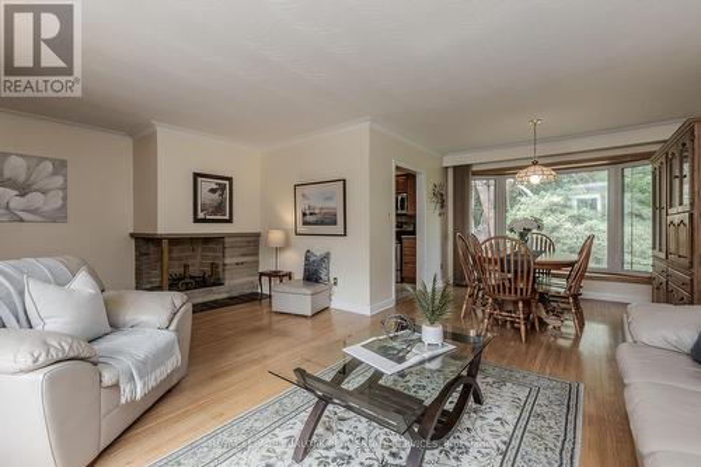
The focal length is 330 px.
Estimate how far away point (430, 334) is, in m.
1.857
